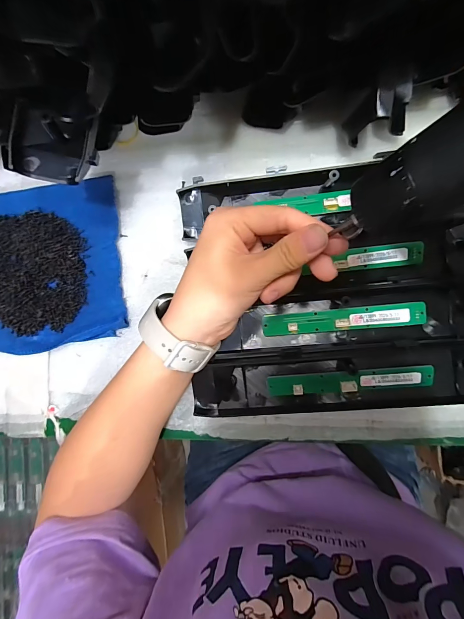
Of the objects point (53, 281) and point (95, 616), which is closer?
point (95, 616)

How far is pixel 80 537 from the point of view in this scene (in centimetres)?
24.9

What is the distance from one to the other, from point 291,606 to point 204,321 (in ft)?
0.61

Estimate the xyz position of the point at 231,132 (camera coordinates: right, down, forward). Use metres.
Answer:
(-0.001, -0.177, 0.313)

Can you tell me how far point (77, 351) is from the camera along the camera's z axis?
12.65 inches

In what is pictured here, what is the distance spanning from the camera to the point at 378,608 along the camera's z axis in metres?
0.19

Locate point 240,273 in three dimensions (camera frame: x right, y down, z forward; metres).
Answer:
(0.005, -0.022, 0.194)

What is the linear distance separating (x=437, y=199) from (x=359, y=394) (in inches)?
7.50

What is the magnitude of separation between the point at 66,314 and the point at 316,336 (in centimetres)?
24.7

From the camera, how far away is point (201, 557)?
0.857ft

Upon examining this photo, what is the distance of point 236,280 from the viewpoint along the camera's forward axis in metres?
0.19

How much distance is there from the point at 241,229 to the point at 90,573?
262 mm

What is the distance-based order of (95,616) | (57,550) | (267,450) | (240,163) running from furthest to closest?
(267,450) > (240,163) > (57,550) > (95,616)

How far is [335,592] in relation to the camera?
7.84 inches

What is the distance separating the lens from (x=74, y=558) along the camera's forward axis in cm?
23.4

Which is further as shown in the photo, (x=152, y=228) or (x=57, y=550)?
(x=152, y=228)

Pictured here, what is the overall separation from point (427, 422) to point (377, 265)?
0.14 meters

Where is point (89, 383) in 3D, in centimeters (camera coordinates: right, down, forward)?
(-14.3, 7.4, 31.6)

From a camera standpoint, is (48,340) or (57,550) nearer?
(57,550)

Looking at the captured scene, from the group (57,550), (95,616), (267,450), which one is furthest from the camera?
(267,450)

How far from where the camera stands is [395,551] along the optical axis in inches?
9.12

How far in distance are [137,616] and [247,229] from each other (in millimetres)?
265

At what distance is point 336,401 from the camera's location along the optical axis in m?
0.28
